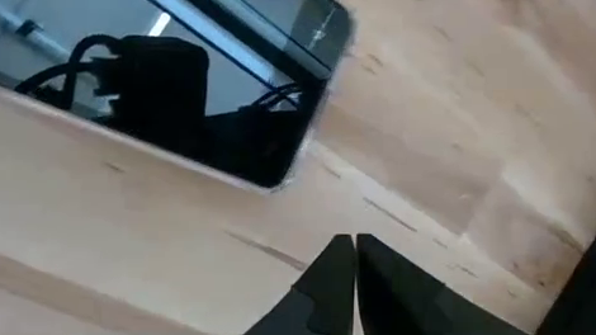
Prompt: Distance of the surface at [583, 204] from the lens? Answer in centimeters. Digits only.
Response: 21.3

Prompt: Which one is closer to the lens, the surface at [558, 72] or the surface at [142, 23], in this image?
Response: surface at [142, 23]

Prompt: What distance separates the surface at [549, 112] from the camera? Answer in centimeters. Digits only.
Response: 19.3

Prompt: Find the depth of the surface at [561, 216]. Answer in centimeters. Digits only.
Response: 21.0

